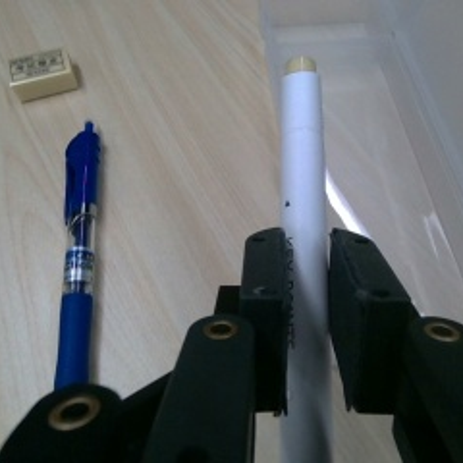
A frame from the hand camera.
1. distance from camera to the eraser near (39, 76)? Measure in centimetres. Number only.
22.1
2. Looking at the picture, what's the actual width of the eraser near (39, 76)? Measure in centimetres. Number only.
3.2
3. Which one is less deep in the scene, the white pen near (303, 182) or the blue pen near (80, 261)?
white pen
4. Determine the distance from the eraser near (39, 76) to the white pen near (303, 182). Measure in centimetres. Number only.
18.9
